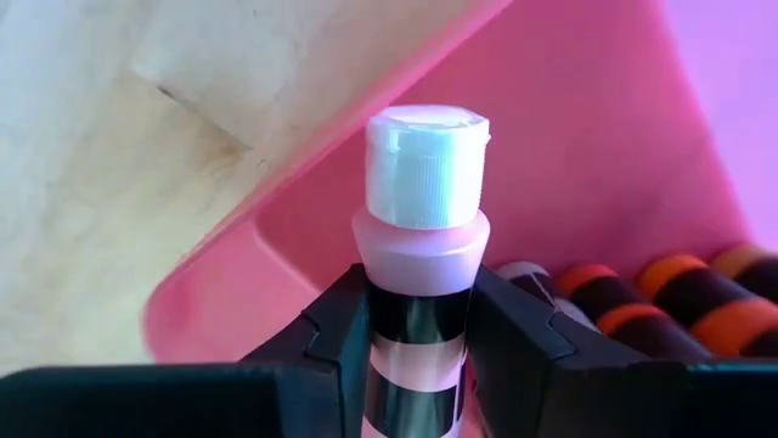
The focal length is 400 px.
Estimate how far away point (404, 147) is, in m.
0.080
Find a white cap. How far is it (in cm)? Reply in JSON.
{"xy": [428, 139], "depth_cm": 7.8}
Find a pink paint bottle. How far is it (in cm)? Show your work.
Location: (419, 224)
Edge pixels: (366, 271), (475, 271)
Size in pixels = 475 - 366 = 109 px
Real size ≈ 2.4 cm
Depth = focal length · real size / size in pixels = 400 · 2.4 / 109 = 8.8 cm
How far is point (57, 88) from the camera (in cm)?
12.3
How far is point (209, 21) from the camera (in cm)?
12.1
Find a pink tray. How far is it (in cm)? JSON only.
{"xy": [605, 186], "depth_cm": 16.3}
